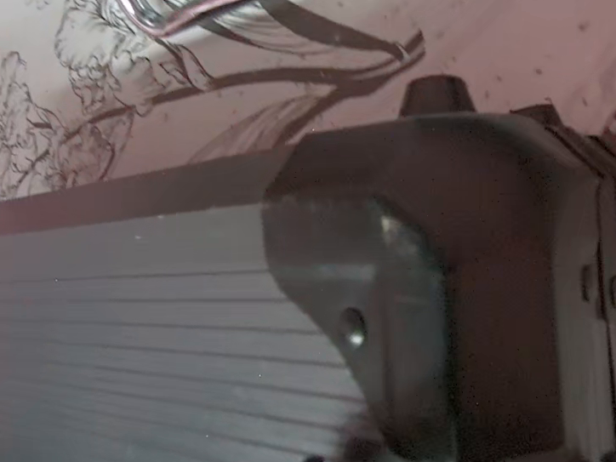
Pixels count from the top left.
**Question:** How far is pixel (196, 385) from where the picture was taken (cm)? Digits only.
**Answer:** 12.7

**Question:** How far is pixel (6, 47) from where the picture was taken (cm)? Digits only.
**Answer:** 45.0

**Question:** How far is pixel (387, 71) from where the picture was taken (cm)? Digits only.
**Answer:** 21.1

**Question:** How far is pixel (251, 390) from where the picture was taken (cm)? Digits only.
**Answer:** 11.3

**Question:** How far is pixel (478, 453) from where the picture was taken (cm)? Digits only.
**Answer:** 7.2

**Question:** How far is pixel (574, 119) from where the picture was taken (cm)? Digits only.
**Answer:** 15.9

